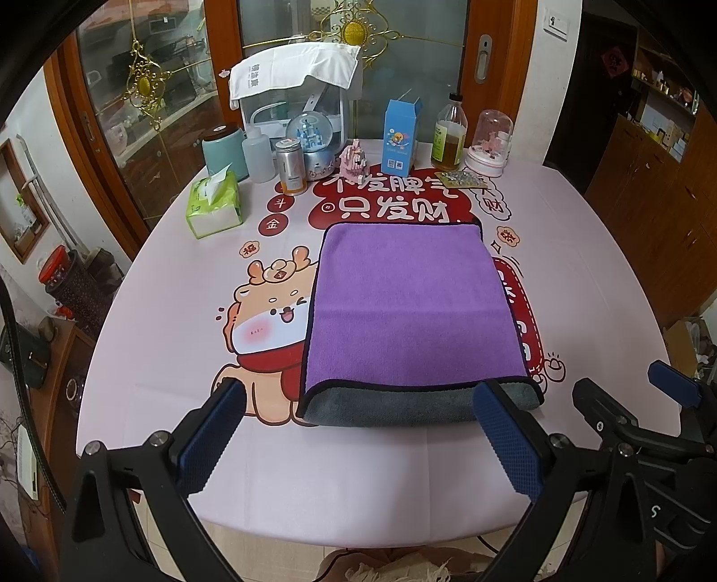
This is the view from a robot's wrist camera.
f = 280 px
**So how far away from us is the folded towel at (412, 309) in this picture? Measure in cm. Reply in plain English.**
36.3 cm from the camera.

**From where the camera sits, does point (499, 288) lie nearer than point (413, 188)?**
yes

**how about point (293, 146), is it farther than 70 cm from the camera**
no

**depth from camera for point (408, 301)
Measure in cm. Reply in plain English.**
Approximately 37.1 cm.

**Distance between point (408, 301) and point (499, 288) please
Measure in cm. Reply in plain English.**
Estimated: 15.1 cm.

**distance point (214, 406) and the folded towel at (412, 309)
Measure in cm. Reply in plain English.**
I'd say 30.7 cm.

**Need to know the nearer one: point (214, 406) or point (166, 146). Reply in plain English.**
Point (214, 406), it seems.

